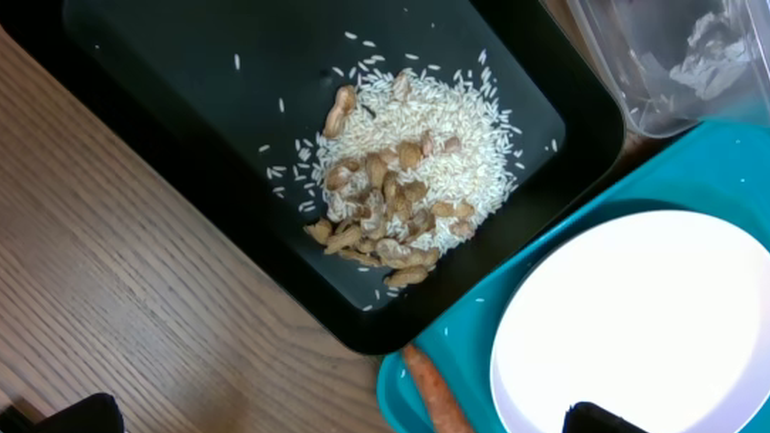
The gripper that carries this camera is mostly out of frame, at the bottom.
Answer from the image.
1. Is the teal tray at (722, 175) right of the gripper or left of it? Use a full sentence.
To bring the tool in line with the teal tray at (722, 175), nudge it right.
2. I need to know whether the white bowl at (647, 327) is less than 0.68 meters from the hand's fingertips. (Y/N)
Y
3. Compute the x-y correction (tool frame, no approach) needed to point the gripper at the black tray at (138, 56). Use a full sentence.
Aligning the claw with the black tray at (138, 56) in the gripper frame takes 0.110 meters to the left and 0.060 meters up.
4. In the direction the gripper is pointing, how far off is the black tray at (138, 56)? Use a full sentence.
Looking down the gripper's axis, the fingertips are behind the black tray at (138, 56) by 0.198 meters.
5. Along the approach axis only, how far from the fingertips to the teal tray at (722, 175)? Use a full sentence.
The along-axis distance from the fingertips to the teal tray at (722, 175) works out to 0.196 meters.
